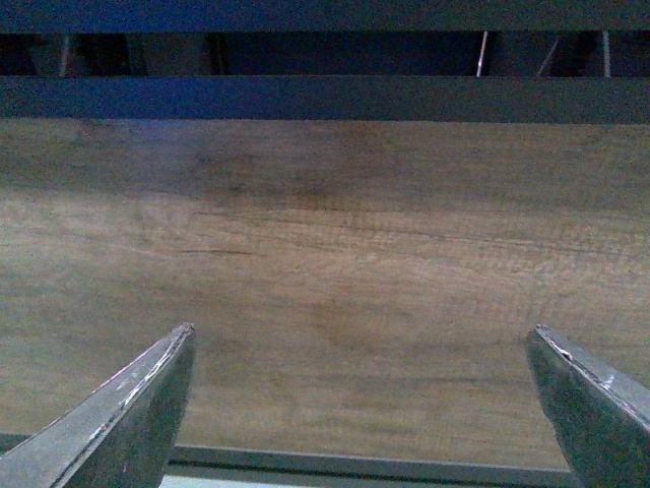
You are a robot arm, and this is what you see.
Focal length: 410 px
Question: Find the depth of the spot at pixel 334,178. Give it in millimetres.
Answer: 304

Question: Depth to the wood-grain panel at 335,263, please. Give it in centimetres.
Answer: 34.1

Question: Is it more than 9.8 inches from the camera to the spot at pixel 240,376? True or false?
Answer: True

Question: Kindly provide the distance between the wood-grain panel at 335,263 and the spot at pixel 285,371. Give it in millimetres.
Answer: 148

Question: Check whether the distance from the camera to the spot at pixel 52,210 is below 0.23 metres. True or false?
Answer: False

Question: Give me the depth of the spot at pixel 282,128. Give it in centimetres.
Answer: 29.1

